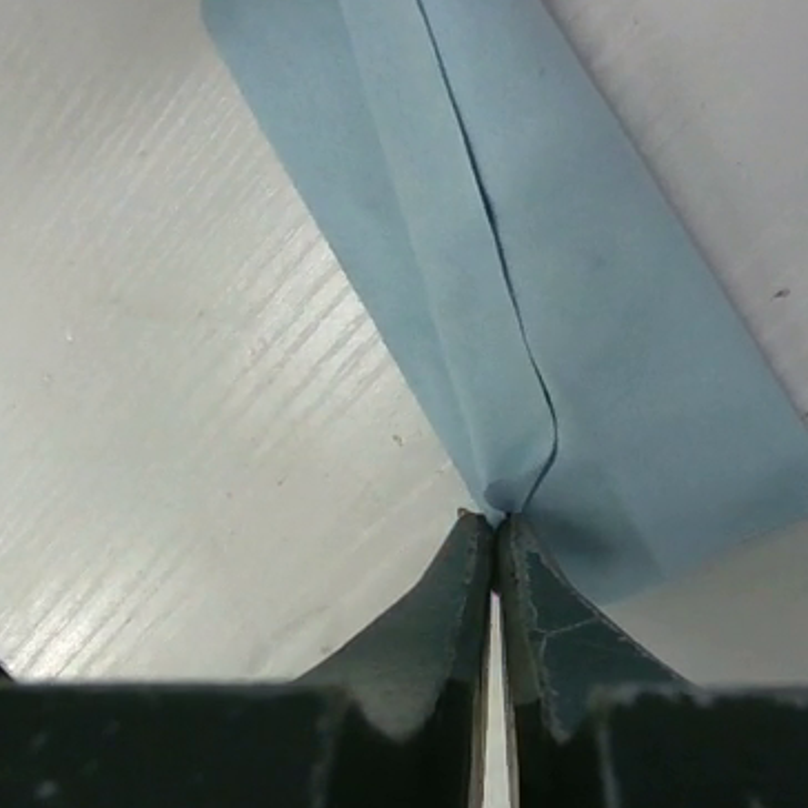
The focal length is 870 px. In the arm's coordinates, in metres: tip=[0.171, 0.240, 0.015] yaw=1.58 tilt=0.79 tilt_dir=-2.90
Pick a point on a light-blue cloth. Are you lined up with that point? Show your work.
Light-blue cloth: pixel (602, 400)
Where the gripper would land if lowered vertically: (504, 520)
Error right in the picture ≈ 0.017 m
Error up in the picture ≈ 0.022 m
Picture right, in the arm's axes = (cos(yaw), sin(yaw)) = (cos(1.58), sin(1.58)) = (-0.009, 1.000)
Picture up, in the arm's axes = (-sin(yaw), cos(yaw)) = (-1.000, -0.009)
Move = error right × picture right + error up × picture up = 0.017 × (-0.009, 1.000) + 0.022 × (-1.000, -0.009) = (-0.022, 0.017) m
New position = tip + move = (0.171, 0.240) + (-0.022, 0.017) = (0.149, 0.257) m
Distance to move = √((-0.022)² + 0.017²) = 0.028 m
Lined up (within 0.02 m)? 0.028 ≥ 0.02, so no
